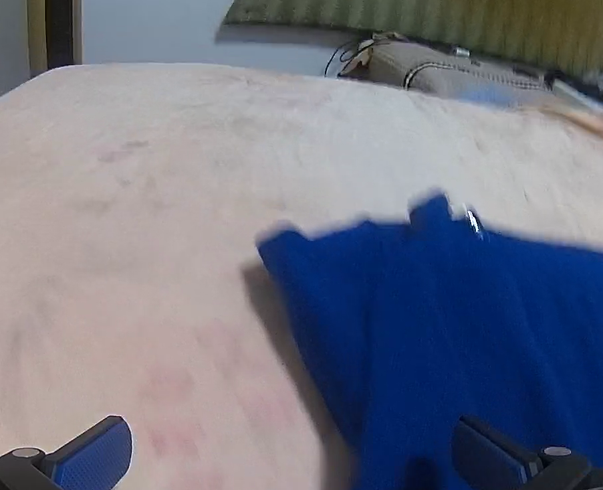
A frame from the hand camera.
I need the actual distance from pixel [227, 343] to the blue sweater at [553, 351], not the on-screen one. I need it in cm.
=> Roughly 16.4 cm.
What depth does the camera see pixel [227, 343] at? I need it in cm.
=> Roughly 22.3 cm.
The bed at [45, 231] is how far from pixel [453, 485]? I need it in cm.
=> Roughly 26.2 cm.
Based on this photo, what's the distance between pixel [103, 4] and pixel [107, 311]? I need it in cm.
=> Roughly 125.7 cm.
